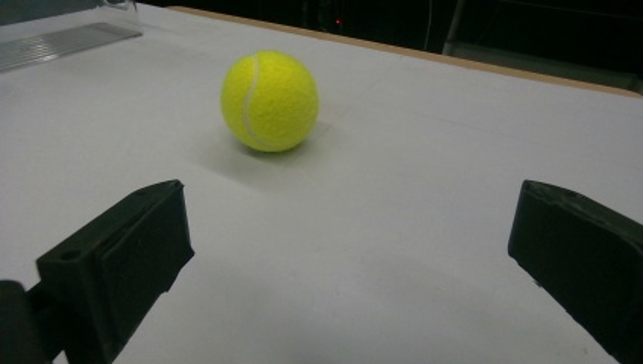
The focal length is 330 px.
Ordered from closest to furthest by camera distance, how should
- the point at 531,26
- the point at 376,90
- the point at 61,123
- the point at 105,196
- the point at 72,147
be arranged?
1. the point at 105,196
2. the point at 72,147
3. the point at 61,123
4. the point at 376,90
5. the point at 531,26

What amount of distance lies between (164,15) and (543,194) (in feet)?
1.952

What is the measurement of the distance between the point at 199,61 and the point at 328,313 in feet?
1.083

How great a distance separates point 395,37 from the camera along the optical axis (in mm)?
1593

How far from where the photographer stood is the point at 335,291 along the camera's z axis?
0.502ft

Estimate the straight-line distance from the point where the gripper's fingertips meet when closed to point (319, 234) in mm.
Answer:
72

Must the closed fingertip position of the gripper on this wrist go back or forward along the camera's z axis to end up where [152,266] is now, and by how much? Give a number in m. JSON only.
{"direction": "back", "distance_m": 0.042}

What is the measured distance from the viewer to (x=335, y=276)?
0.159 meters

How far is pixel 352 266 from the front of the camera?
164 millimetres

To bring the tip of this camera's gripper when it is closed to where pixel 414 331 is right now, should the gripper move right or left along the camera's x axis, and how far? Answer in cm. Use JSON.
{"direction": "right", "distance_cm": 3.1}

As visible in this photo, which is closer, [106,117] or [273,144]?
[273,144]

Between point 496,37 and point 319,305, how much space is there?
1.556m

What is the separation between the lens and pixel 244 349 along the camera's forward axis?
13.1 centimetres

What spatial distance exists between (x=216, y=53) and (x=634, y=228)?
16.23 inches

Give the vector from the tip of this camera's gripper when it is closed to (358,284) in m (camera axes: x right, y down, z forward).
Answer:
(0.009, 0.042, 0.044)

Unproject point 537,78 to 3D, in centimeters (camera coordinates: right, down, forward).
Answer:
(25.9, -12.4, 39.1)

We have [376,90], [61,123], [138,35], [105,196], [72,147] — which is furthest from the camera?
[138,35]

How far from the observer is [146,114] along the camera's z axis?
0.273 meters

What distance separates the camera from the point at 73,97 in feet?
0.954

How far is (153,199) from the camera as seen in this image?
2.90 inches

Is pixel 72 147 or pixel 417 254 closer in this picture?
pixel 417 254

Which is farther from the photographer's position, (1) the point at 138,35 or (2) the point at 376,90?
(1) the point at 138,35

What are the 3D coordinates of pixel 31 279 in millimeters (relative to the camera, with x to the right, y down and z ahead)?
(-129, 44, 145)

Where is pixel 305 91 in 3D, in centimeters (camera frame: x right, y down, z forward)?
(-1.0, -5.6, 20.6)

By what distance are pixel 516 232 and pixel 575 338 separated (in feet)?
0.301

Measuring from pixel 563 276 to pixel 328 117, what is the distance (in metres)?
0.224

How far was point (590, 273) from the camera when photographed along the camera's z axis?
0.072 metres
